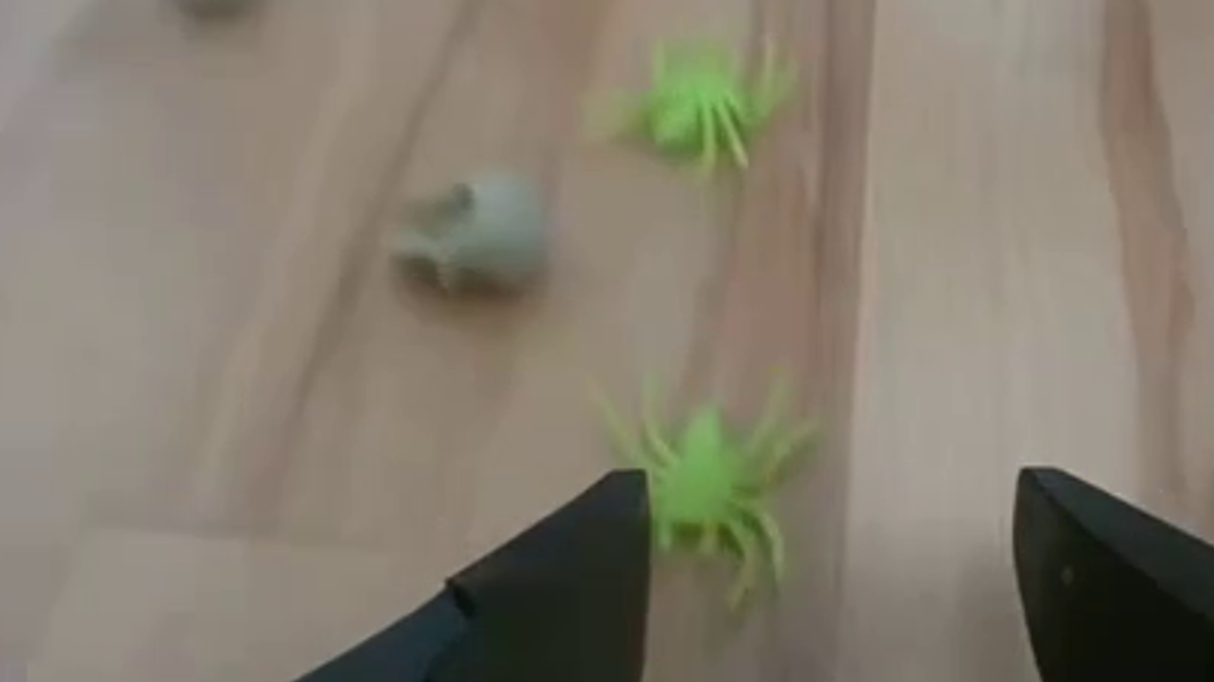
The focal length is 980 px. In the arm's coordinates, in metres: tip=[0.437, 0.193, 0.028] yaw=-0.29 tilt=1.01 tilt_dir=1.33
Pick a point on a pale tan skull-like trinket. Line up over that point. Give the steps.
Pale tan skull-like trinket: at (479, 232)
Spot straight below the gripper: (826, 546)
Gap right in the image ≈ -0.043 m
Gap up in the image ≈ 0.036 m
Image right, in the arm's axes = (cos(yaw), sin(yaw)) = (cos(-0.29), sin(-0.29)) = (0.958, -0.286)
Image up, in the arm's axes = (-sin(yaw), cos(yaw)) = (0.286, 0.958)
Move = gap right · image right + gap up · image up = -0.043 · (0.958, -0.286) + 0.036 · (0.286, 0.958) = (-0.031, 0.047) m
New position = tip + move = (0.437, 0.193) + (-0.031, 0.047) = (0.406, 0.240) m
Distance to move = √((-0.031)² + 0.047²) = 0.056 m
Lined up to begin with (within 0.02 m)? 0.056 ≥ 0.02, so no
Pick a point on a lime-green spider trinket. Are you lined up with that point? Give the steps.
Lime-green spider trinket: at (710, 473)
Spot straight below the gripper: (826, 546)
Gap right in the image ≈ -0.014 m
Gap up in the image ≈ 0.008 m
Image right, in the arm's axes = (cos(yaw), sin(yaw)) = (cos(-0.29), sin(-0.29)) = (0.958, -0.286)
Image up, in the arm's axes = (-sin(yaw), cos(yaw)) = (0.286, 0.958)
Move = gap right · image right + gap up · image up = -0.014 · (0.958, -0.286) + 0.008 · (0.286, 0.958) = (-0.011, 0.012) m
New position = tip + move = (0.437, 0.193) + (-0.011, 0.012) = (0.426, 0.205) m
Distance to move = √((-0.011)² + 0.012²) = 0.016 m
Lined up (within 0.02 m)? 0.016 < 0.02, so yes
